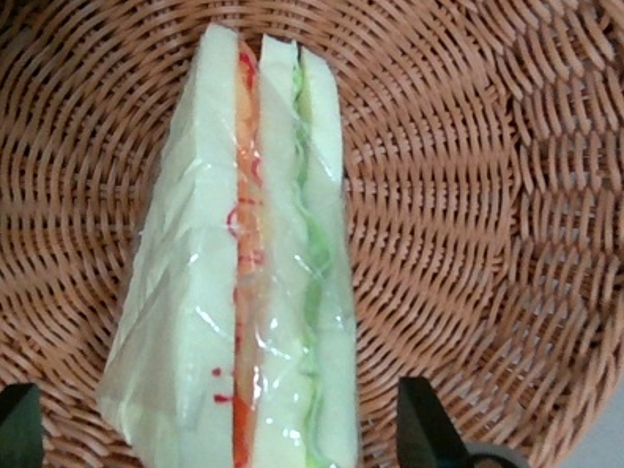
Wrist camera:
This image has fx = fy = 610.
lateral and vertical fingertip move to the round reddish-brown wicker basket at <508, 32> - Right by 8.9 centimetres, then up by 9.6 centimetres
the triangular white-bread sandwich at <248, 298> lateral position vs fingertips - Left by 0.3 centimetres
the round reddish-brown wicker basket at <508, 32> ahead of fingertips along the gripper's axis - 8.4 centimetres
